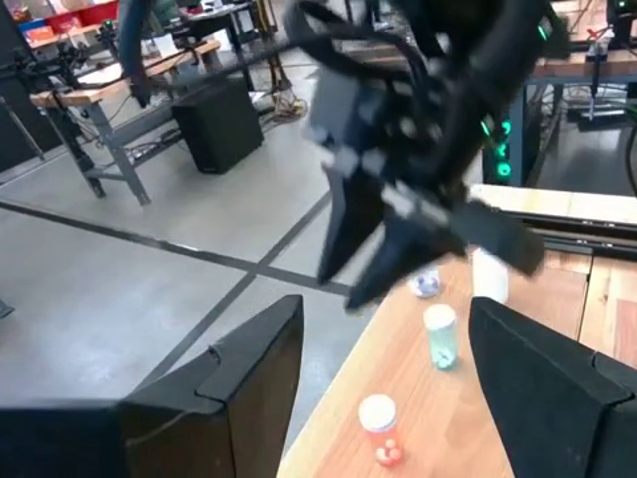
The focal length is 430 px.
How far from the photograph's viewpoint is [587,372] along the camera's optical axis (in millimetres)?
64

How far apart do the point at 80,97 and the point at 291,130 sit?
160.1cm

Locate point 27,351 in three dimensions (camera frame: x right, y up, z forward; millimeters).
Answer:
(-1402, -543, 2186)

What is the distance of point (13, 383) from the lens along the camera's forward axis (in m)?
2.025

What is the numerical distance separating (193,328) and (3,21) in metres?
3.897

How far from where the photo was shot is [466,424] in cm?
34.1

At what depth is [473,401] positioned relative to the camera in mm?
356

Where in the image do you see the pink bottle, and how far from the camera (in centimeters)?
[380,428], 29.8 centimeters

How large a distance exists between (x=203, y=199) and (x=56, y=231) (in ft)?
3.600

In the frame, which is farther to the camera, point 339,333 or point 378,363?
point 339,333

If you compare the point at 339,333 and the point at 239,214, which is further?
the point at 239,214

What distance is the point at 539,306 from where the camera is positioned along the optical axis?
1.363 ft

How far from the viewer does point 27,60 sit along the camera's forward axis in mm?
3112

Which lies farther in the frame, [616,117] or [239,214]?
[239,214]

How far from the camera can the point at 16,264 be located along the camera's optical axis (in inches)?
115.85

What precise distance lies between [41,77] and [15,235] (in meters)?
1.148

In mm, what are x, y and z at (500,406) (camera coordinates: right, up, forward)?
(38, -35, 86)

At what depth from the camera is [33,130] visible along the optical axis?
441.1 cm
